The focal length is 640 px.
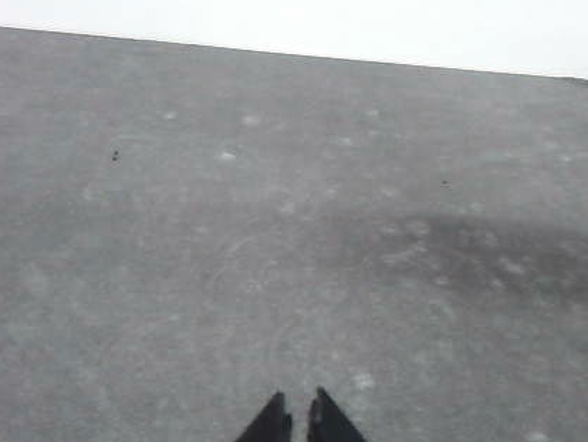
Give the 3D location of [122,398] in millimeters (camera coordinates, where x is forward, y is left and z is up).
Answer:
(268, 72, -74)

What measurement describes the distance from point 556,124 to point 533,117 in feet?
0.073

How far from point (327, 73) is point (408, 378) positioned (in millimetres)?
450

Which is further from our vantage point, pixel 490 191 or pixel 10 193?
pixel 490 191

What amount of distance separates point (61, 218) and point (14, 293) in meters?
0.075

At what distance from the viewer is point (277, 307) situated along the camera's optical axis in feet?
1.091

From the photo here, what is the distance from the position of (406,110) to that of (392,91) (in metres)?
0.050

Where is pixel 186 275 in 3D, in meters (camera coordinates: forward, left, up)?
(0.348, 0.058, -0.029)

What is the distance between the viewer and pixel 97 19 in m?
0.694

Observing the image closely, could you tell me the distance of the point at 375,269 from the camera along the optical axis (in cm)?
37.4

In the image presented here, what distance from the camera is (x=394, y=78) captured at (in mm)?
693

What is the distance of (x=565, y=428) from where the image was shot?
27.9cm

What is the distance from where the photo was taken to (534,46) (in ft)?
2.427

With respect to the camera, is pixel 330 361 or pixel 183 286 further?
pixel 183 286

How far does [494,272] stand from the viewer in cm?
38.4

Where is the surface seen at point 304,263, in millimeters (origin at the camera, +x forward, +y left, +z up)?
(371, -6, -25)

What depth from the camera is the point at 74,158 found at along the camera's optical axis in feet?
1.485

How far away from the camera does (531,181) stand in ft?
1.653

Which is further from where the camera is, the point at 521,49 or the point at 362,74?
the point at 521,49

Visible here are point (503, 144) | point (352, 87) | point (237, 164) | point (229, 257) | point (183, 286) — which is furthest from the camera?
point (352, 87)

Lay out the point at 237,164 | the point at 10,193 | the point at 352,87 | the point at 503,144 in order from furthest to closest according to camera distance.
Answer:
the point at 352,87, the point at 503,144, the point at 237,164, the point at 10,193

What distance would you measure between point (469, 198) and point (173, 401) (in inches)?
11.08

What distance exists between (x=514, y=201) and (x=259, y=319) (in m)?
0.240
